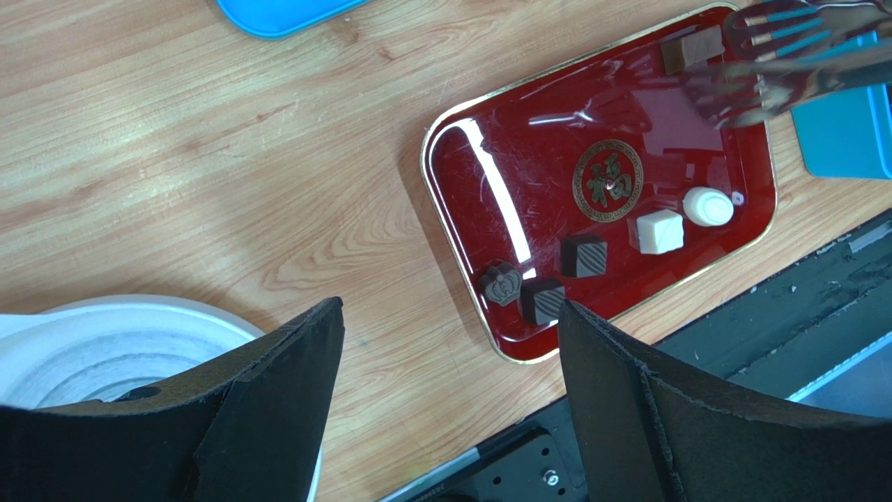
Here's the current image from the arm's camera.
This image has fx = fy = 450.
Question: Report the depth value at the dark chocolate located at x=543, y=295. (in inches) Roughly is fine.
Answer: 11

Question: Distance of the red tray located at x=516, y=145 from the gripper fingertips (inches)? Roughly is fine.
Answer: 6

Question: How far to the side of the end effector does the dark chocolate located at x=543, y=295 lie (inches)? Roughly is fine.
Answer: right 2

